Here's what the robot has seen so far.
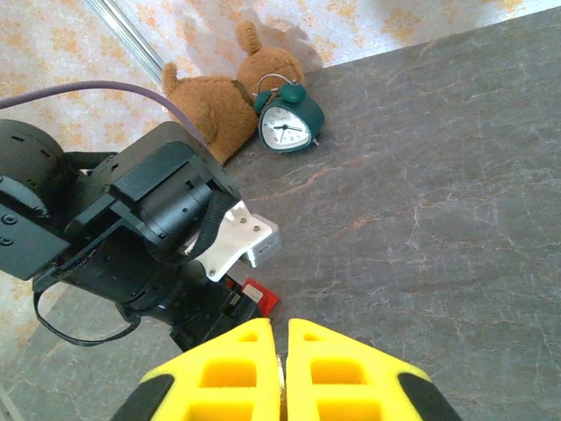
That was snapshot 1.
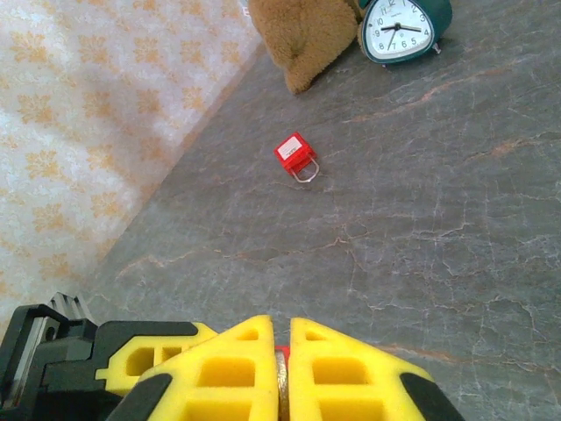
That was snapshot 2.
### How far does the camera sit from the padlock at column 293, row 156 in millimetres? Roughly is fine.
398 mm

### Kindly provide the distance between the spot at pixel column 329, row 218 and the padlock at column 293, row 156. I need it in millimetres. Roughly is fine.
99 mm

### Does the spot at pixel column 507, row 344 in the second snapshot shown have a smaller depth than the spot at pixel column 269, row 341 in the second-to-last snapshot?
no

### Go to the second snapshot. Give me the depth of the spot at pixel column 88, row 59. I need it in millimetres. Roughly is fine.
600 mm

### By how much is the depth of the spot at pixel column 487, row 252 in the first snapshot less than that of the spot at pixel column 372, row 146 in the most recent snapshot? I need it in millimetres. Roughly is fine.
70 mm

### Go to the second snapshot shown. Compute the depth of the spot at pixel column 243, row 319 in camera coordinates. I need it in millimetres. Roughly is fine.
326 mm

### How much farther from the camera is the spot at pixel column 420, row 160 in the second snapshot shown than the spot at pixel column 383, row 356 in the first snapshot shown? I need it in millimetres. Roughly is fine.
240 mm

